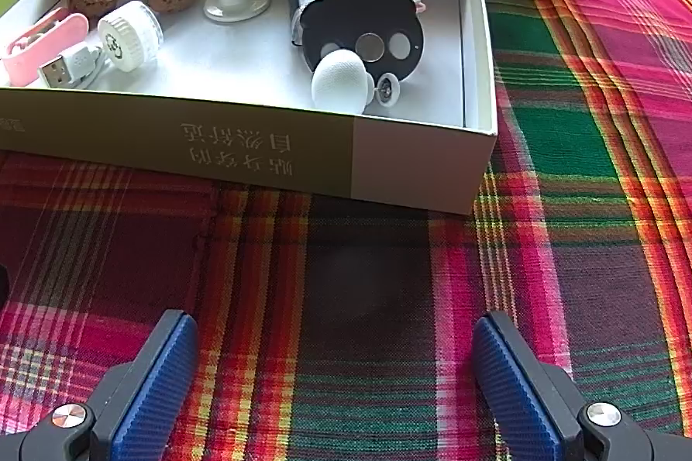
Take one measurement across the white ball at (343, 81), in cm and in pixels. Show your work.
Real size ≈ 2.0 cm
Endpoints: (312, 78), (373, 84)
Apparent size = √((373 − 312)² + (84 − 78)²) = 61 px
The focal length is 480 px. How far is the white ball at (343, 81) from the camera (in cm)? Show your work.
Distance = focal length × real size / apparent size = 480 × 2.0 / 61 = 15.7 cm
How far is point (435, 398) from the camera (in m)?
0.111
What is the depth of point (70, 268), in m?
0.135
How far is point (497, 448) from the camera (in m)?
0.102
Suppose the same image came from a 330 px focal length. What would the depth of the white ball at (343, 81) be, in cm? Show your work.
Distance = focal length × real size / apparent size = 330 × 2.0 / 61 = 10.8 cm
